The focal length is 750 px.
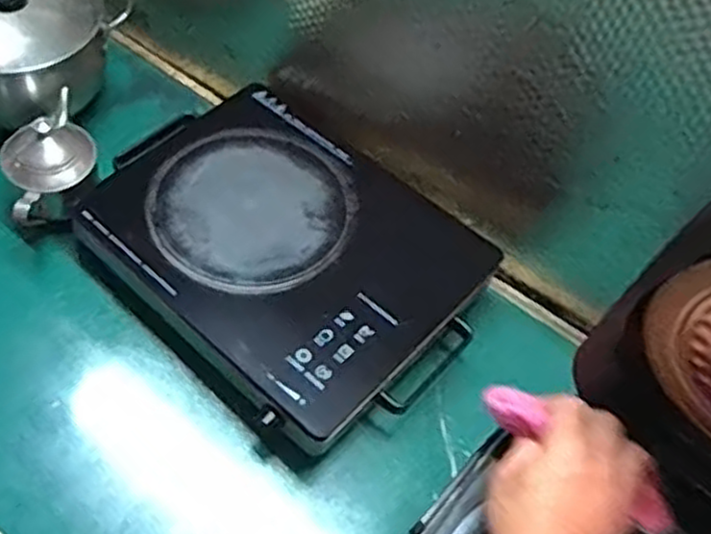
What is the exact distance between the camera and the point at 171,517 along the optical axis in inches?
29.46

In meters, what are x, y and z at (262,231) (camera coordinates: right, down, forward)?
(-0.105, -0.040, 0.842)

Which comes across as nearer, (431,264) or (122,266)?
(122,266)

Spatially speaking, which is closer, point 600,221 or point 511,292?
point 600,221

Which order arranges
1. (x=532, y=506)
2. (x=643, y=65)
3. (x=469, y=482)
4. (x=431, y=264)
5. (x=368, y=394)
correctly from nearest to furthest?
(x=532, y=506), (x=469, y=482), (x=643, y=65), (x=368, y=394), (x=431, y=264)

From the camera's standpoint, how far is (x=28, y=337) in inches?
31.52

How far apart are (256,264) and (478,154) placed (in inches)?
11.46

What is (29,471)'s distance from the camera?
0.72 meters

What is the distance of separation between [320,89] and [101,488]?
0.55m

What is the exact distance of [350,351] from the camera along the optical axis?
2.520 ft

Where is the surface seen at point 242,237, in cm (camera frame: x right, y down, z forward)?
(-12.7, -3.3, 83.3)

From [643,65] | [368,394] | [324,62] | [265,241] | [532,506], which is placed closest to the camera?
[532,506]

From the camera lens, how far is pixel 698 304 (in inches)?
19.25

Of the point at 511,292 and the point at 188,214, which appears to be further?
the point at 511,292

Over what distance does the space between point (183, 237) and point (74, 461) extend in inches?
10.38

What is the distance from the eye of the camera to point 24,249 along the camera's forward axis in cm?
85.7

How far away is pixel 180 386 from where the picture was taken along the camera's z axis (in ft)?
2.61

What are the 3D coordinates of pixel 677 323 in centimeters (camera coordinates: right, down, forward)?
(20.6, 3.7, 51.4)

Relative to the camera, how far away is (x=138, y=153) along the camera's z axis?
0.90 metres

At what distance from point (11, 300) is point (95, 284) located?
0.10 meters

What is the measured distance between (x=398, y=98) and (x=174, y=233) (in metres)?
0.31

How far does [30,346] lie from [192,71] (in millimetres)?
478

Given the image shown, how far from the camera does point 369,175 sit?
1.10 metres
